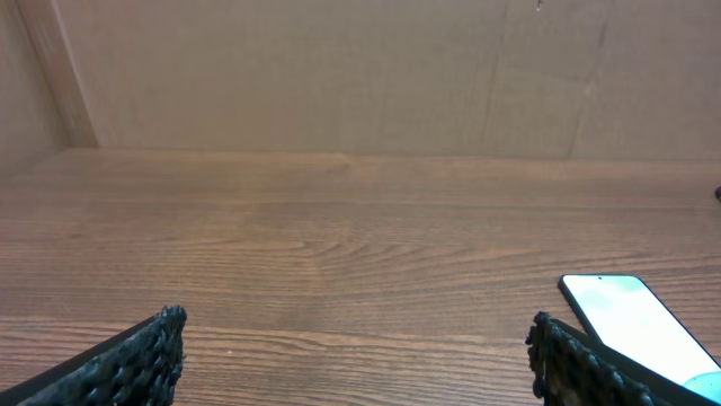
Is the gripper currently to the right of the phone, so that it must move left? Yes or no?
No
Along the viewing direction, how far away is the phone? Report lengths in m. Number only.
0.301
